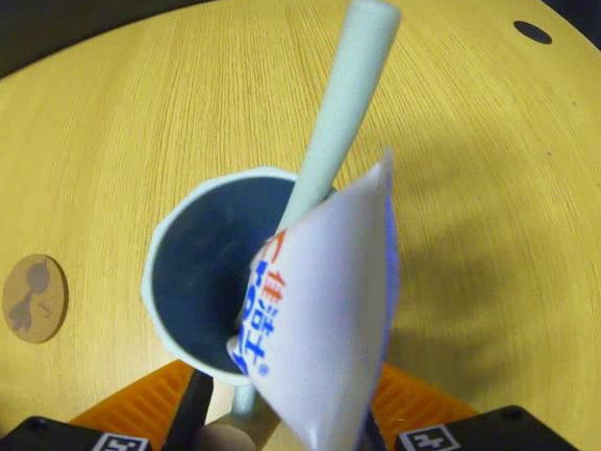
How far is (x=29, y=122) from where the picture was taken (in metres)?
0.275

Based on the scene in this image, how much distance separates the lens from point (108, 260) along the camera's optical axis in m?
0.206

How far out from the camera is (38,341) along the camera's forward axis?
18.2 centimetres

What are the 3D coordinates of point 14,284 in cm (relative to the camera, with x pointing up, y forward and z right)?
(-6.0, 19.8, -23.4)

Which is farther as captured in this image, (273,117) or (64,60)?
(64,60)

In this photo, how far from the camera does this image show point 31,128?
0.270 m

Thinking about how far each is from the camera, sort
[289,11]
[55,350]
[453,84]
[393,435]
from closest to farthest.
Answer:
[393,435] < [55,350] < [453,84] < [289,11]

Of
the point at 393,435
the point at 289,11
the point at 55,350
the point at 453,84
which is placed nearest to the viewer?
the point at 393,435

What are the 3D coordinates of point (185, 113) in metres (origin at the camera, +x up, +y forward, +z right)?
(0.104, 0.248, -0.092)

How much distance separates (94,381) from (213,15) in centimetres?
43.6

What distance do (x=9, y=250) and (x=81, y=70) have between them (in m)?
0.259

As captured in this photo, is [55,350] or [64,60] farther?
[64,60]

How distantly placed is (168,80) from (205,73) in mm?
37

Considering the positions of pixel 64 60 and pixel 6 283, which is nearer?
pixel 6 283

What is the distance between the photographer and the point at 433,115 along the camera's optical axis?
0.748 feet

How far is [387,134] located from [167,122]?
0.174 metres

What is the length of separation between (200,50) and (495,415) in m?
0.374

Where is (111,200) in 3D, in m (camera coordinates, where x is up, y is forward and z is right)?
(0.020, 0.224, -0.141)

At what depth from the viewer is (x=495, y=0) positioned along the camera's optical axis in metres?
0.301

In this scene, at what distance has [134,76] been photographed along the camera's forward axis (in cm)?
27.8

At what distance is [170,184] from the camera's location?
0.736 ft

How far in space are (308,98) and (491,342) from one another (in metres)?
0.233

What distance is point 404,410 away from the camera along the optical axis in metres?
0.089
